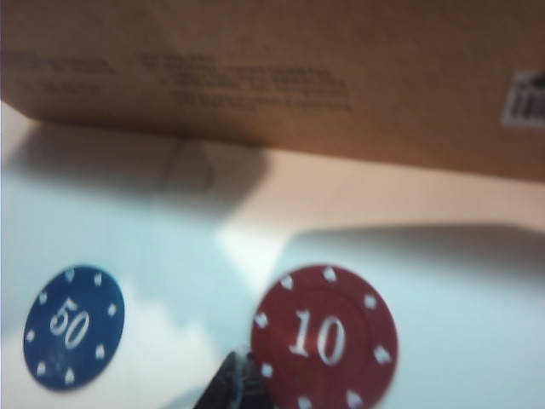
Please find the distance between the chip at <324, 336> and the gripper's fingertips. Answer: The distance from the fingertips to the chip at <324, 336> is 2.2 centimeters.
